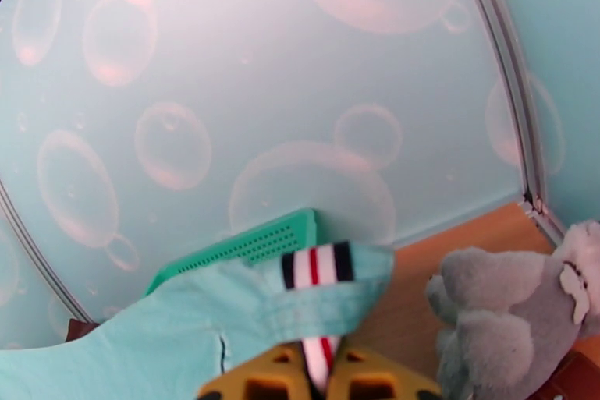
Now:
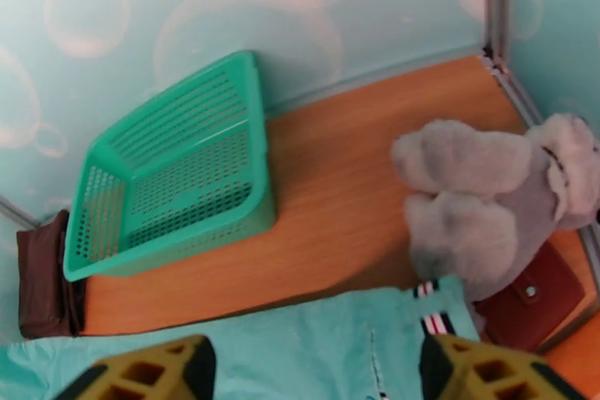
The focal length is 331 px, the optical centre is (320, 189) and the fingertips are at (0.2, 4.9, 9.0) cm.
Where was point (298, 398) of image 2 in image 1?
out of view
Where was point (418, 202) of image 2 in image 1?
[447, 331]
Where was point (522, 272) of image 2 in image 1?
[546, 381]
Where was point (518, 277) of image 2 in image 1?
[542, 387]
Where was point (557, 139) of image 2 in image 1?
[575, 248]
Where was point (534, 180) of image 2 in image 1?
[547, 287]
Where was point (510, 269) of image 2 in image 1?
[527, 375]
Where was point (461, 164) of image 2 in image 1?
[472, 281]
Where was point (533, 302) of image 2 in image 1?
out of view
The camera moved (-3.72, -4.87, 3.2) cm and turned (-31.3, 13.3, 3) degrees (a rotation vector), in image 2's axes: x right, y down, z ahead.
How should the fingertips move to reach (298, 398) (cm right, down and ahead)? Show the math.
In image 1: out of view, so can't triangulate
Depth ≈ 27.7 cm
Right of the camera ≈ -2.2 cm
Down from the camera ≈ 20.7 cm
From the fingertips = (right, down, depth) - fingertips = (-2.2, 20.7, 27.7) - (0.2, 4.9, 9.0) = (-2.4, 15.8, 18.7) cm
Between the fingers? no
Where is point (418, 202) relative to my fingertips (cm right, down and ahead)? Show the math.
In image 1: (447, 331)
Lens distortion: too large to triangulate
Depth ≈ 30.1 cm
Right of the camera ≈ 9.2 cm
Down from the camera ≈ 1.2 cm
From the fingertips = (right, down, depth) - fingertips = (9.2, 1.2, 30.1) - (0.2, 4.9, 9.0) = (9.0, -3.7, 21.1) cm
Between the fingers? no
